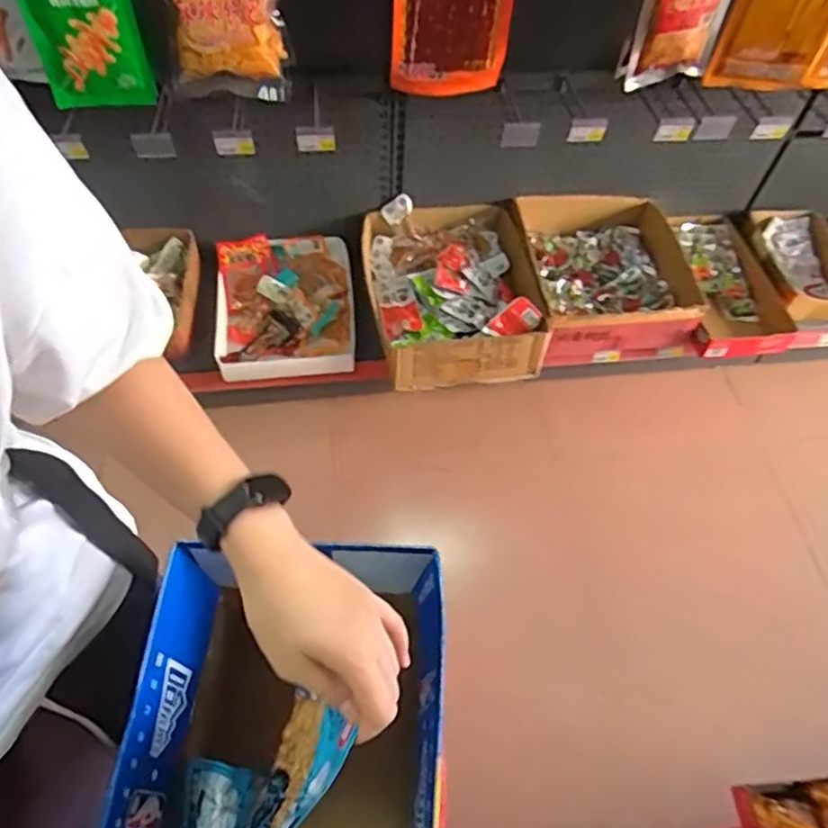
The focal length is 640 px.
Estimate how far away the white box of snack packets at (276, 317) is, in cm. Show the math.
Endpoints: (285, 238), (285, 379)
Actual size: about 30.1 cm
Size in the image = 379 - 238 = 141 px
Depth = focal length * actual size / size in the image = 640 * 30.1 / 141 = 136.6 cm
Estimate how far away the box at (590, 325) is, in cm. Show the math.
Endpoints: (510, 202), (687, 346)
Actual size: about 50.3 cm
Size in the image = sqrt((687 - 510)^2 + (346 - 202)^2) = 228 px
Depth = focal length * actual size / size in the image = 640 * 50.3 / 228 = 141.2 cm
